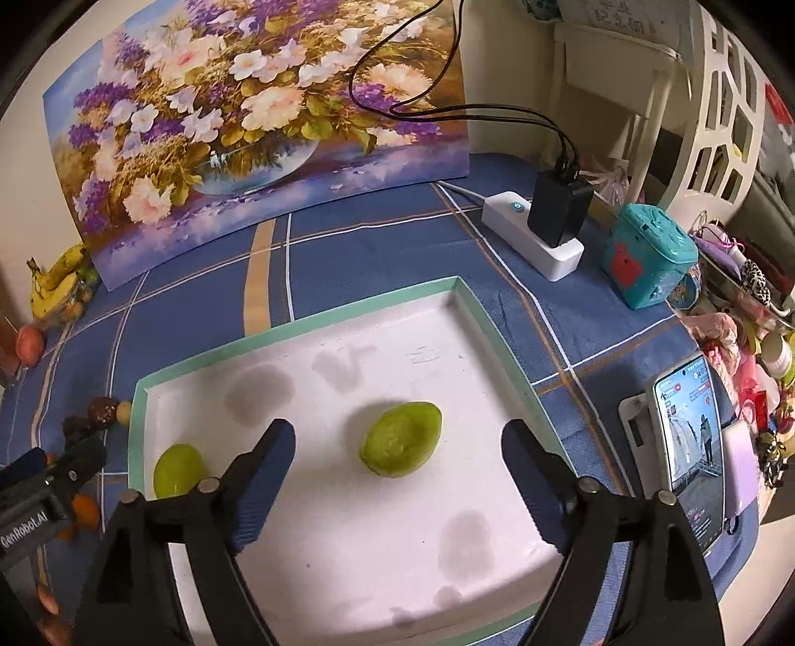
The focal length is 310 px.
In reality, the green fruit seen at (404, 436) is 3.6 centimetres wide.
In this image, the depth of the green fruit seen at (404, 436) is roughly 16.0 centimetres.
The tray seen at (437, 555) appears at a camera distance of 14.6 centimetres.
